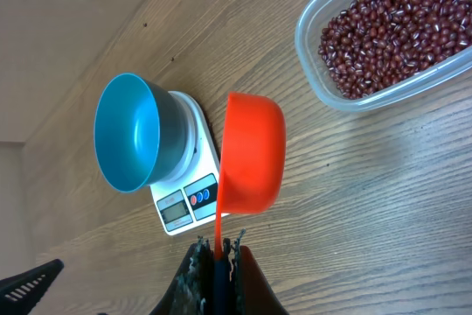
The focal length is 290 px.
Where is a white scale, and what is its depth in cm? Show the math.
Position in the image: (183, 192)
Opposite edges: (179, 232), (193, 99)
Apparent size = √((193 - 179)² + (232 - 99)²) = 134 px
Actual size ≈ 21.1 cm
Depth = focal length × actual size / apparent size = 290 × 21.1 / 134 = 45.7 cm
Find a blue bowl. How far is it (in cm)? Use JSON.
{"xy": [139, 123], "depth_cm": 47.0}
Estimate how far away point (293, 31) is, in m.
0.35
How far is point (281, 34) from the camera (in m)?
0.36
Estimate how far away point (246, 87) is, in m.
0.39
